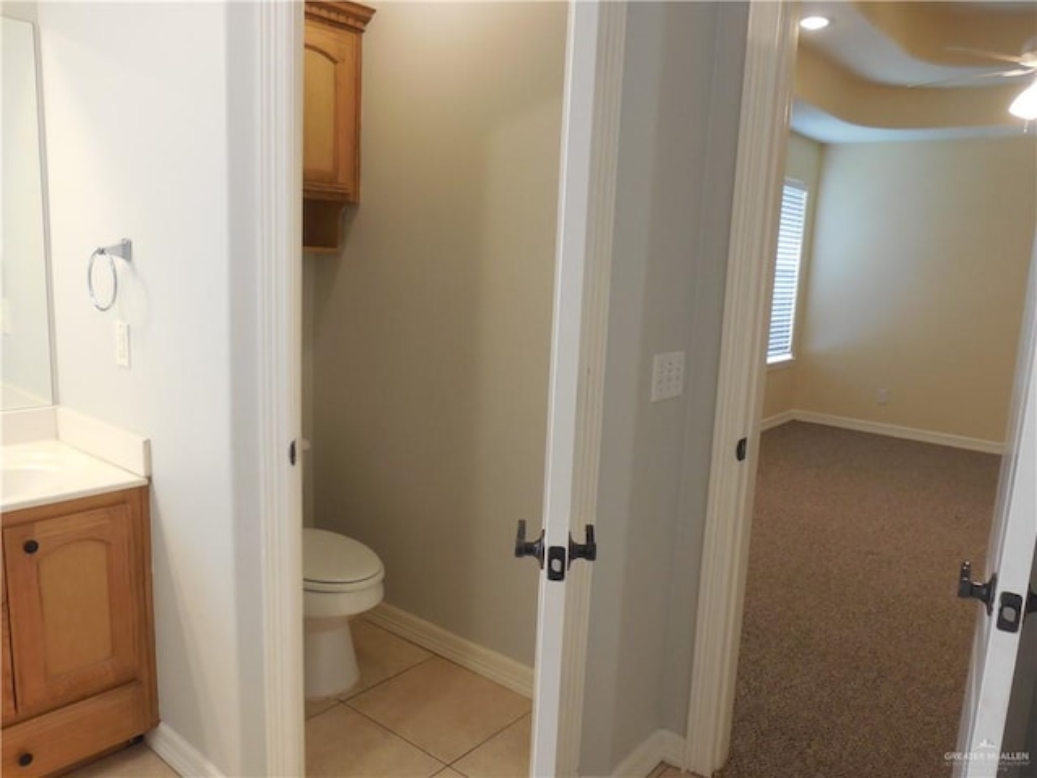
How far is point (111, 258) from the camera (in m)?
2.021
